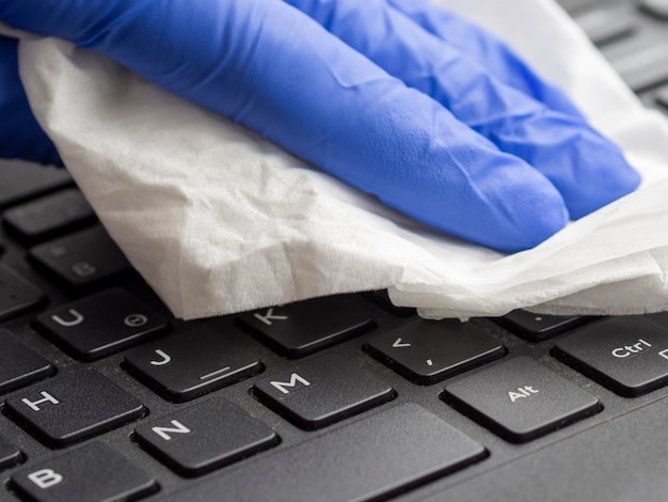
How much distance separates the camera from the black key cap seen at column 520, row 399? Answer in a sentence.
That's 24 cm.
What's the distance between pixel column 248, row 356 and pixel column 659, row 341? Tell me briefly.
Estimated: 6 cm.
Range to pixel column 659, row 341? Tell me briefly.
Roughly 26 cm from the viewpoint.
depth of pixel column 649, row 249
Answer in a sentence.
I'd estimate 26 cm.
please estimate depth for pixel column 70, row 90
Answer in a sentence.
That's 28 cm.
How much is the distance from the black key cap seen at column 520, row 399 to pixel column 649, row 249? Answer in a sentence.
That's roughly 3 cm.
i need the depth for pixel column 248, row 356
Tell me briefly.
Close to 26 cm.
